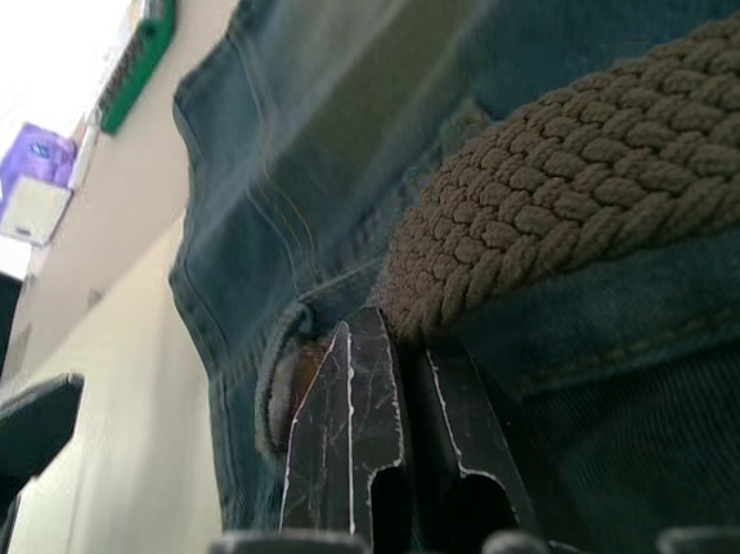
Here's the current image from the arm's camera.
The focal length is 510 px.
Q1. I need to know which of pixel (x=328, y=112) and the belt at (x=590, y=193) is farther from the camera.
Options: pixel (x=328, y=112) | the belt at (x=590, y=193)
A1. pixel (x=328, y=112)

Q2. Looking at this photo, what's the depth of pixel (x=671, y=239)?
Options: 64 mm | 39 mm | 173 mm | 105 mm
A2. 64 mm

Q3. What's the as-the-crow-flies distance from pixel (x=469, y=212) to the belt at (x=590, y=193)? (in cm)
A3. 1.8 cm

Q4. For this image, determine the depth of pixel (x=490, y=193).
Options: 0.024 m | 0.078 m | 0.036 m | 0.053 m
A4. 0.078 m

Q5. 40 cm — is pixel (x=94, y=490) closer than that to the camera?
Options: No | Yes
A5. Yes

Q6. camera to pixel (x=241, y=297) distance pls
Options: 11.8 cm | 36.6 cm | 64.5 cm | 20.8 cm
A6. 20.8 cm

